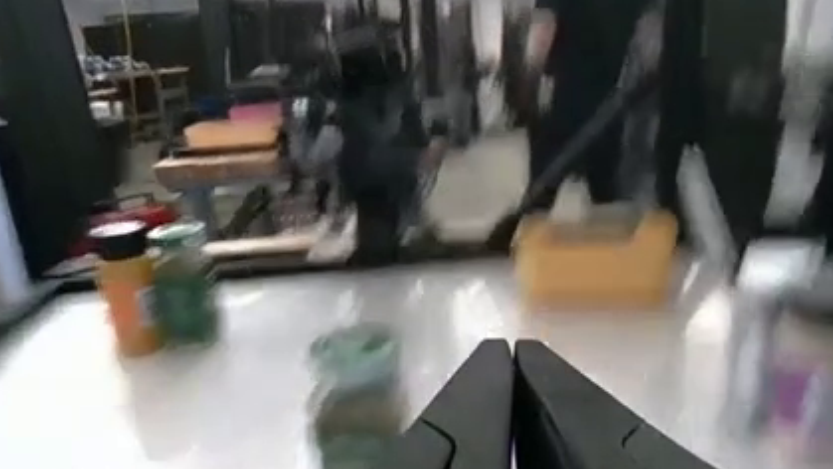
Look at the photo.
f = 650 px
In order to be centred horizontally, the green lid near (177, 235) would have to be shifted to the right.
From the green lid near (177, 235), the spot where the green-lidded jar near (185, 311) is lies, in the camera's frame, 3 mm to the right, 66 mm down and 10 mm forward.
